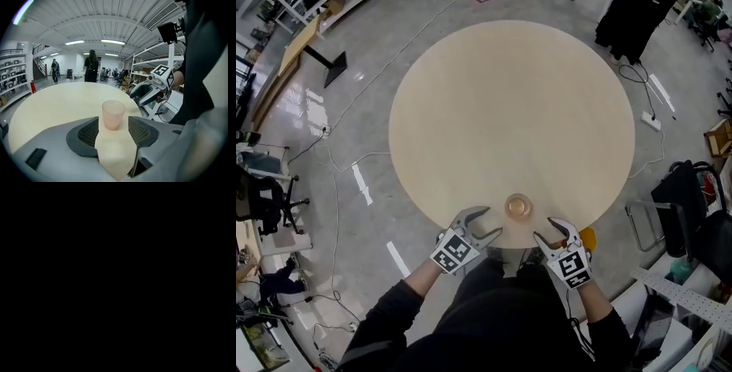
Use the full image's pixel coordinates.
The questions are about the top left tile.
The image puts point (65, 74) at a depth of four hundred twenty-six centimetres.
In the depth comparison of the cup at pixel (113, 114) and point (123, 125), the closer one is the cup at pixel (113, 114).
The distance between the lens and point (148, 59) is two hundred fifteen centimetres.
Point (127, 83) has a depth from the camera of two hundred eighty-seven centimetres.
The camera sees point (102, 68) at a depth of four hundred fifty-one centimetres.
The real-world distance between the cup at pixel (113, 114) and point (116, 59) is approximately six hundred eight centimetres.
